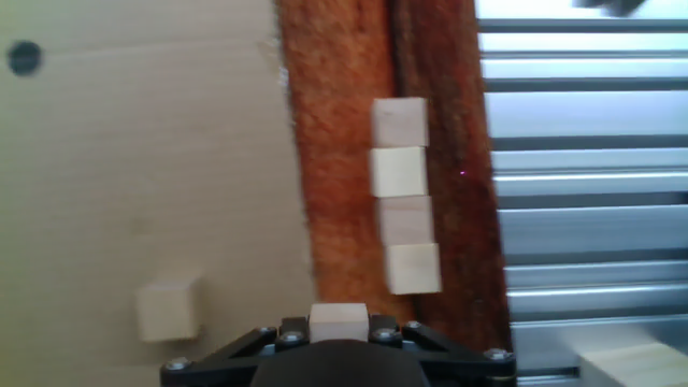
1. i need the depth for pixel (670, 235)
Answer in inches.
13.4 in.
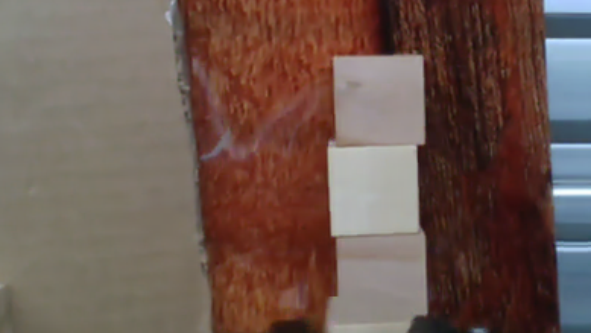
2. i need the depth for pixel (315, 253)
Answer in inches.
10.2 in.
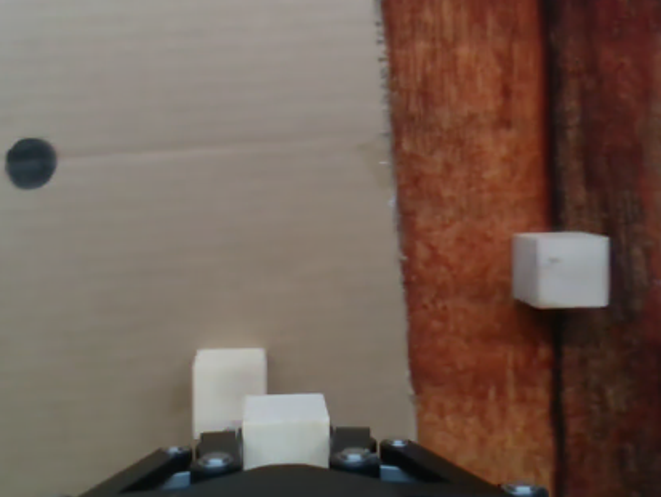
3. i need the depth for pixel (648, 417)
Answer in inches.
14.0 in.
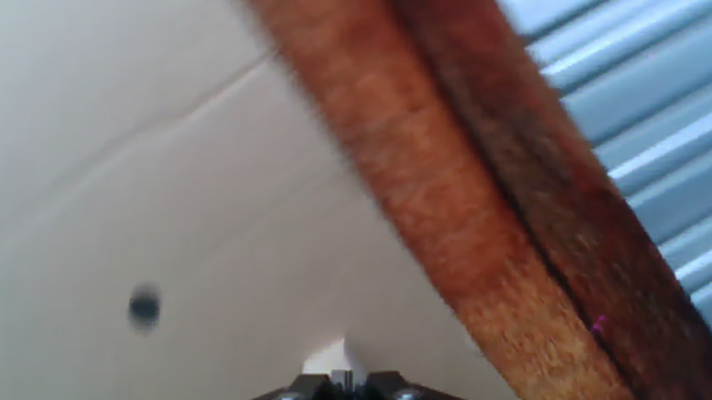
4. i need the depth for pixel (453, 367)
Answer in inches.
15.9 in.
